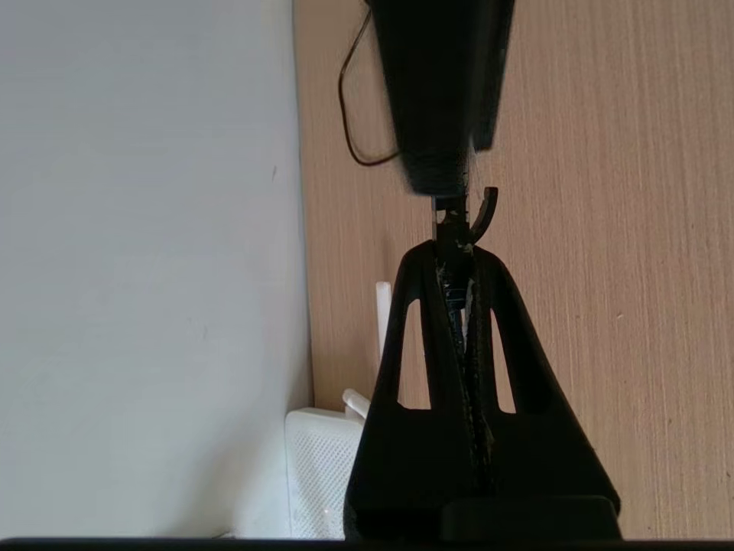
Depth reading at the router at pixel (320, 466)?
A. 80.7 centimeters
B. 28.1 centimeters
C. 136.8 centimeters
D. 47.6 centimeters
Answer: D
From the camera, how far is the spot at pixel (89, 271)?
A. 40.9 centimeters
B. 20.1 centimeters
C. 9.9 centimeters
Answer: A
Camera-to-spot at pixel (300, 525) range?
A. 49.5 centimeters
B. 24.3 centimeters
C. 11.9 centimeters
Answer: A
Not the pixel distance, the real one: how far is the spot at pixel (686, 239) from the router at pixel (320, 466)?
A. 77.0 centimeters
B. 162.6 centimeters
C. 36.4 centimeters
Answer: C
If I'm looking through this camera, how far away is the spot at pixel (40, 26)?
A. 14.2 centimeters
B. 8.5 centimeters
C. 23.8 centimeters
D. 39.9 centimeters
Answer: D
